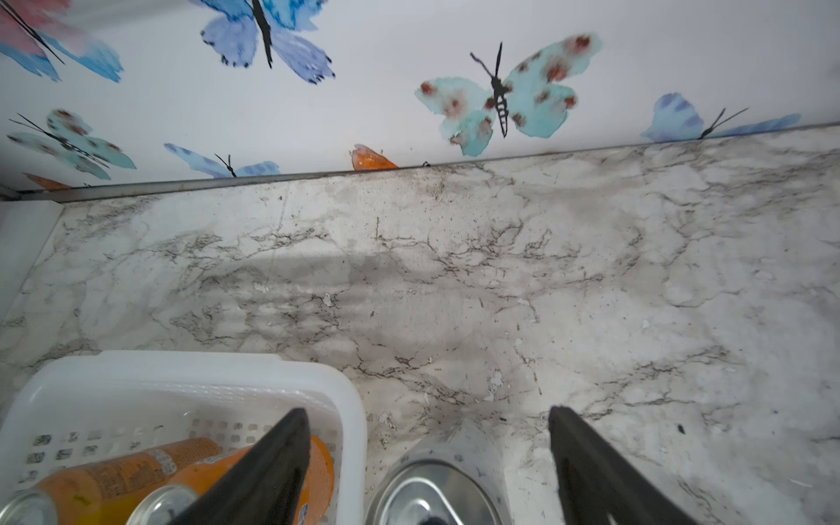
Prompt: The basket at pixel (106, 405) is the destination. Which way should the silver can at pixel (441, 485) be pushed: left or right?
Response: left

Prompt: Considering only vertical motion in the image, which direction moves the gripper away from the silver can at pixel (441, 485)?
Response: up

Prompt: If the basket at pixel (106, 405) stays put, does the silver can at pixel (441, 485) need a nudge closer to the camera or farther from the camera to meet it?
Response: farther

